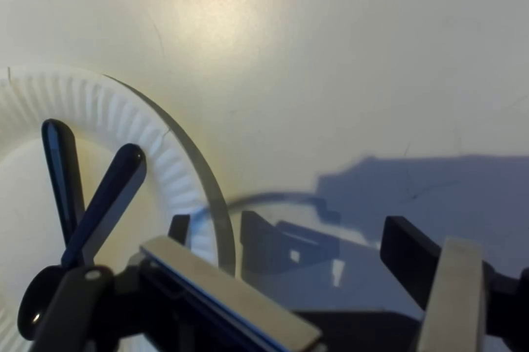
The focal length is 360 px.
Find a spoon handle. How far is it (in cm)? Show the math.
Position in the image: (126, 172)
Endpoints: (90, 201), (120, 217)
Span in the image = sqrt((120 - 90)^2 + (217 - 201)^2) = 34 px
Physical span ≈ 2.1 cm
Distance = focal length * physical span / span in the image = 360 * 2.1 / 34 = 22.2 cm
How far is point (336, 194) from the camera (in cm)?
19.9
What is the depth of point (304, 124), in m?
0.19
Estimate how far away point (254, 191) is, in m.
0.21
